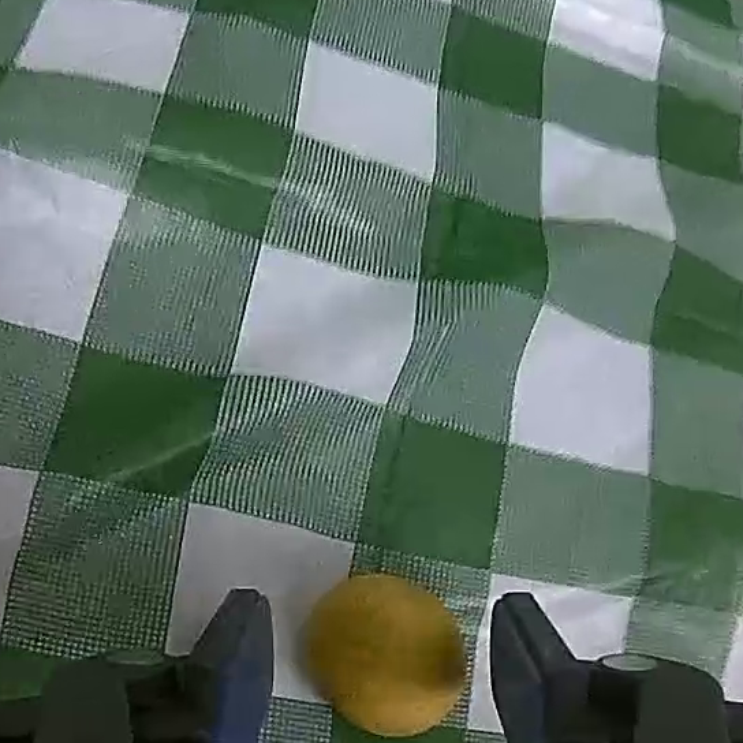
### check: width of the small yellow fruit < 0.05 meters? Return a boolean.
true

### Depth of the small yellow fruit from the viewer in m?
0.167 meters

